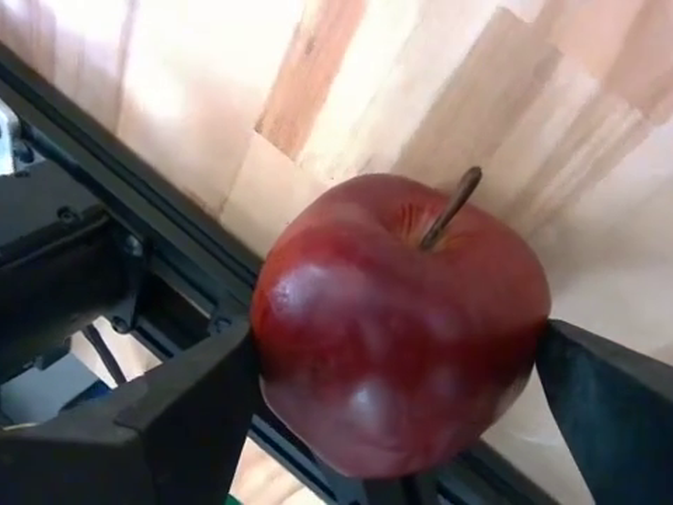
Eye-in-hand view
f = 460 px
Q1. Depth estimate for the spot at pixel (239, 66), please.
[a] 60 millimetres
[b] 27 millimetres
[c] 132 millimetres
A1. [c]

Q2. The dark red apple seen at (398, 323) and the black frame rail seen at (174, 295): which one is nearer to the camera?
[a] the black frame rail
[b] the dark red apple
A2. [b]

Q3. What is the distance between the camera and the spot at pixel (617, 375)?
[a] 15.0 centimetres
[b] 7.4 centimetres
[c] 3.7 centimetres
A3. [b]

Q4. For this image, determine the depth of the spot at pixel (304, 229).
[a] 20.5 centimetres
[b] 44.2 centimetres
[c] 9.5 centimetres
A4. [c]

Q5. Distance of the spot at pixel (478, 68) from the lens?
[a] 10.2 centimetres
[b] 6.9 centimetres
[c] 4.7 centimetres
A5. [a]

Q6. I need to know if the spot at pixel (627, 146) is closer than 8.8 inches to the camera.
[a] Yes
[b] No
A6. [a]

